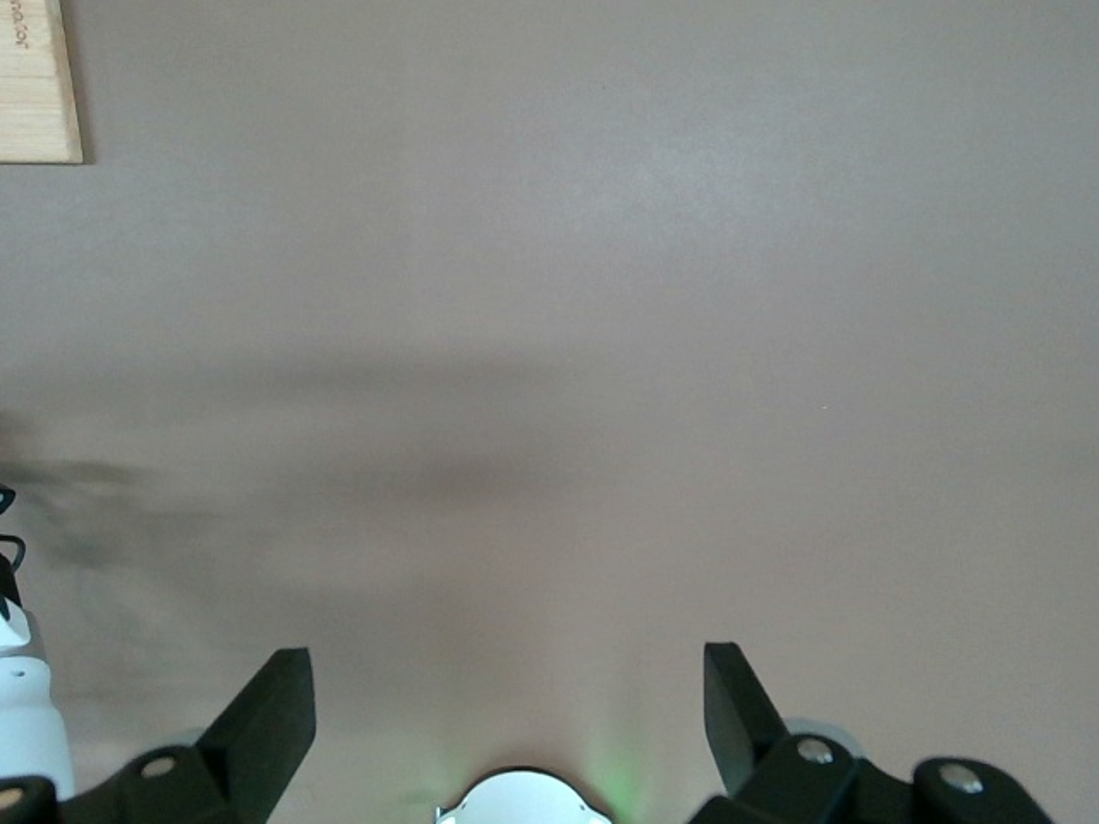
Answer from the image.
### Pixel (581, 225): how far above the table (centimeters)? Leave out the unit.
0.0

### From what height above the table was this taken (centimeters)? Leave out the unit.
59.2

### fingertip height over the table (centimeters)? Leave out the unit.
44.7

